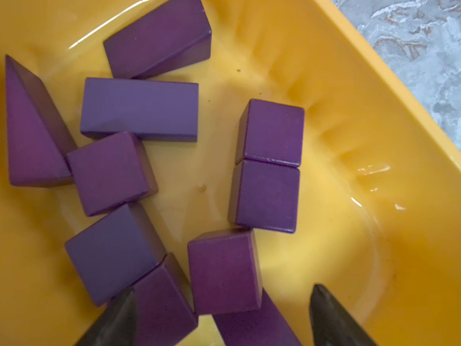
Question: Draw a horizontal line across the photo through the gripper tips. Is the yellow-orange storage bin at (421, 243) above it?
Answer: Yes.

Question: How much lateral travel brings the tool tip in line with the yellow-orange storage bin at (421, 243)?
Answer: 3.9 inches to the right.

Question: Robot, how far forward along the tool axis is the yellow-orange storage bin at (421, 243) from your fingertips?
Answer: 1.4 inches.

